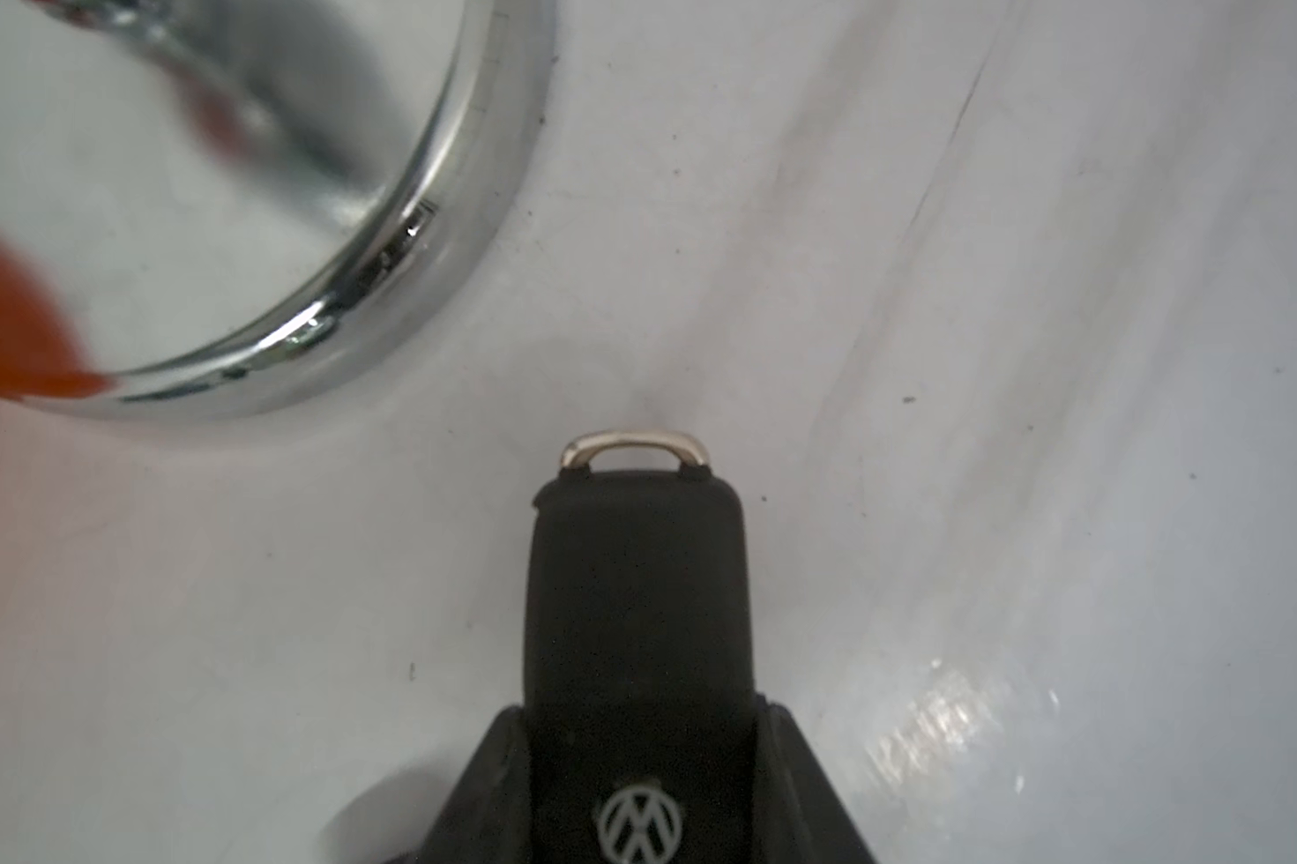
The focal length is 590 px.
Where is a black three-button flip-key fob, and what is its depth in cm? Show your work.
Pixel: (640, 664)
Edge pixels: (524, 681), (753, 681)
Size in the image = 753 - 524 = 229 px
Physical size ~ 3.2 cm
Depth = focal length * physical size / size in the image = 590 * 3.2 / 229 = 8.2 cm
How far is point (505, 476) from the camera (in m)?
0.117
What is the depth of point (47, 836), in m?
0.122
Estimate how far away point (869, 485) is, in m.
0.114
